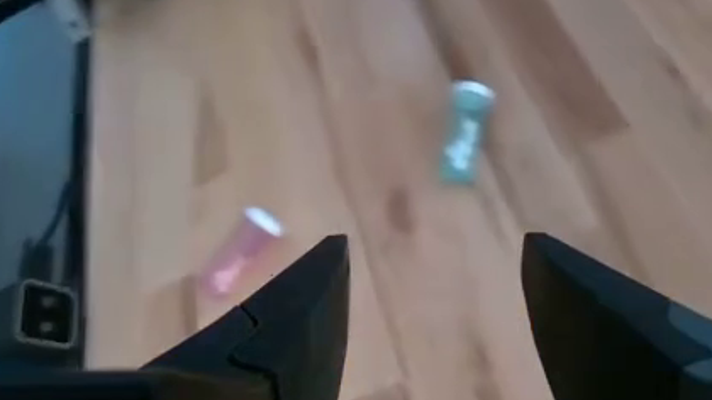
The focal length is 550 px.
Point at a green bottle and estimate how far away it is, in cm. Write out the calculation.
Location: (473, 95)
Edges: (459, 183), (474, 82)
Apparent size = sqrt((474 - 459)^2 + (183 - 82)^2) = 102 px
Actual size ≈ 6.6 cm
Depth = focal length * actual size / apparent size = 550 * 6.6 / 102 = 35.6 cm
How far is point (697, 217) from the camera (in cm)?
29.9
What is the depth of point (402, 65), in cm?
41.6
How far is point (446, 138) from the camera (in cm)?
37.2
